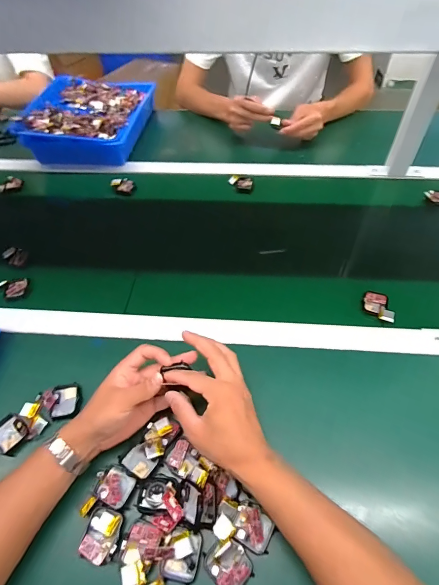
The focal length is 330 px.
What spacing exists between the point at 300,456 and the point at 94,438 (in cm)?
35.1

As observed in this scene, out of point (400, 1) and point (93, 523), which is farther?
point (93, 523)

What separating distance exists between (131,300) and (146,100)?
0.608 meters

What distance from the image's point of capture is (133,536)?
1.176ft

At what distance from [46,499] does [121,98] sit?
0.900 metres

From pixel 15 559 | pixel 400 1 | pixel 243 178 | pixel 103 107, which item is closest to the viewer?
pixel 400 1

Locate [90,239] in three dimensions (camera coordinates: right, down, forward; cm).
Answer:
(-41.5, -17.3, 107.0)

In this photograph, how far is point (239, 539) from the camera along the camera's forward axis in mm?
353

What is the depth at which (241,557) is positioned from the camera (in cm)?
34.2

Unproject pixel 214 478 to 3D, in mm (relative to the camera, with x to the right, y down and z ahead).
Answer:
(-5, 207, 374)

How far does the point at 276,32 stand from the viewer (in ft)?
0.726

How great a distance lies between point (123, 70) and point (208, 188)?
6.584 feet

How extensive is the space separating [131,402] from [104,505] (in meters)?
0.115

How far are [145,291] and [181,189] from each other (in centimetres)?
27.9

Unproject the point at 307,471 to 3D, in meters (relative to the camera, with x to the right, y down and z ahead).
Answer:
(0.145, 0.293, 0.548)

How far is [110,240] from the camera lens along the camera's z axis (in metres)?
1.111

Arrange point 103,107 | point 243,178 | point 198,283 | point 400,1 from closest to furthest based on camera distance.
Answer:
point 400,1, point 198,283, point 243,178, point 103,107

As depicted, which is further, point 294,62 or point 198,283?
point 294,62

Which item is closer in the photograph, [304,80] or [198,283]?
[198,283]

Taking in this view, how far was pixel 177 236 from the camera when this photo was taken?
4.011 feet

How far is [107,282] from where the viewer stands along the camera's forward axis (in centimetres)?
63.5

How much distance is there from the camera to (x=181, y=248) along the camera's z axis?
1249 mm

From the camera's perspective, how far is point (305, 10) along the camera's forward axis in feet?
0.683
